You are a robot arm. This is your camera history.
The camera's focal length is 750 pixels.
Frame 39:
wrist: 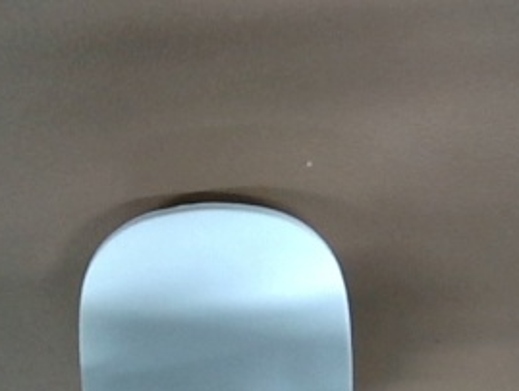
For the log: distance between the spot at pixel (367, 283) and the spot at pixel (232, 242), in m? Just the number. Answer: 0.035
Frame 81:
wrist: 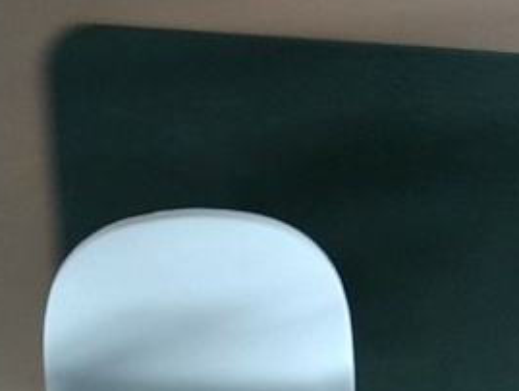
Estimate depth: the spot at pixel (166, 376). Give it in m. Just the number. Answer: 0.144
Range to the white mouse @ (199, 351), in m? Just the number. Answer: 0.142
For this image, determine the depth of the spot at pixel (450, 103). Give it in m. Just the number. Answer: 0.173
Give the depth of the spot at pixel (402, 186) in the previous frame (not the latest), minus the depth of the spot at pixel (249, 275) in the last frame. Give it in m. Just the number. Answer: 0.021
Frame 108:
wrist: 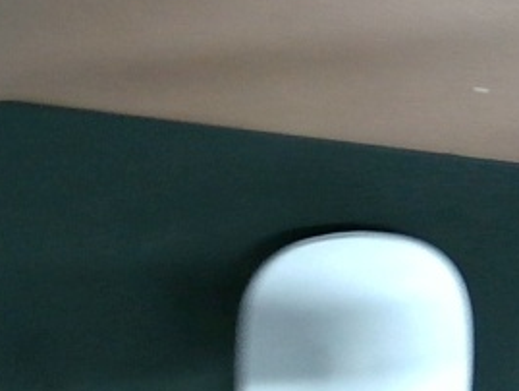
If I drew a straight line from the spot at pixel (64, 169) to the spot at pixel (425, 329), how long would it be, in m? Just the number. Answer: 0.098
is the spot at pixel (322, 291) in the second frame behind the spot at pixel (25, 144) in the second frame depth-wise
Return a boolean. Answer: False
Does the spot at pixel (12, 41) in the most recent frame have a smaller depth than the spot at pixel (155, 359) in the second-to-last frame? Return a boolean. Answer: False
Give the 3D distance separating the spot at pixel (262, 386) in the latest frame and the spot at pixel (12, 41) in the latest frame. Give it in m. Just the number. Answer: 0.105
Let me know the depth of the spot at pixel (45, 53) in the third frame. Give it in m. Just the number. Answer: 0.173
